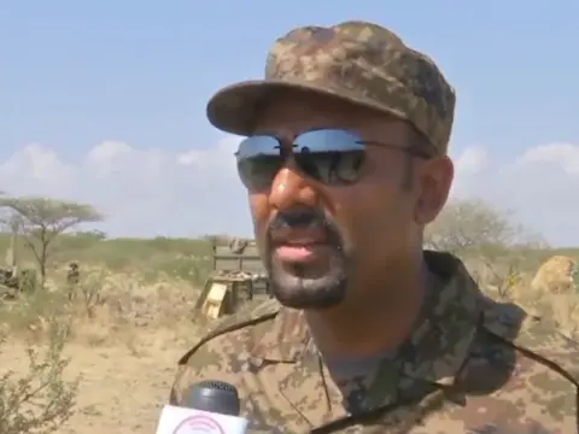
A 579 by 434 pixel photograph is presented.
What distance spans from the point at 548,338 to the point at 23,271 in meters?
25.0

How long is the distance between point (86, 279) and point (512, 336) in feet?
80.9

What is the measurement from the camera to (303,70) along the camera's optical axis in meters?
2.31

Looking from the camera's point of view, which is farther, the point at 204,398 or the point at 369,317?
the point at 369,317

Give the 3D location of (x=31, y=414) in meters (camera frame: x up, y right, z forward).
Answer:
(-1.38, -1.80, 8.88)

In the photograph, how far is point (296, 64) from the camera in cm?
233

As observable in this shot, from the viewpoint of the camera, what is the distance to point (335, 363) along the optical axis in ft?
8.13

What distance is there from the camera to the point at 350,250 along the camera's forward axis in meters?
2.26

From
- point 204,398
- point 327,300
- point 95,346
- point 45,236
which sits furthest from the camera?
point 45,236

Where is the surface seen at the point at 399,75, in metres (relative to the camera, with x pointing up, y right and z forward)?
(0.26, 0.20, 2.31)

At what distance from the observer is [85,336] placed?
19.0 metres

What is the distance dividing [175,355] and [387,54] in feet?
53.0

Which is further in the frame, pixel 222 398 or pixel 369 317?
pixel 369 317

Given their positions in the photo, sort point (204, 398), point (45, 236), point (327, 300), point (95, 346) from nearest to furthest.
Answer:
point (204, 398)
point (327, 300)
point (95, 346)
point (45, 236)

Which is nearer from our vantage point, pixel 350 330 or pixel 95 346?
pixel 350 330

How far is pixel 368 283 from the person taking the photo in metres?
2.32

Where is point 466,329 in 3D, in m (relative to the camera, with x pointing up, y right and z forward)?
(-0.22, 0.34, 2.46)

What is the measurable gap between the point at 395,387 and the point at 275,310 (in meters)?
0.41

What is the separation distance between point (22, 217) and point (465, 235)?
11.9 meters

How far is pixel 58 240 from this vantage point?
147ft

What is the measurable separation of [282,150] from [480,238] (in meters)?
33.6

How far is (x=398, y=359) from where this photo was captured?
2416 mm

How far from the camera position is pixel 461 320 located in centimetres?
247
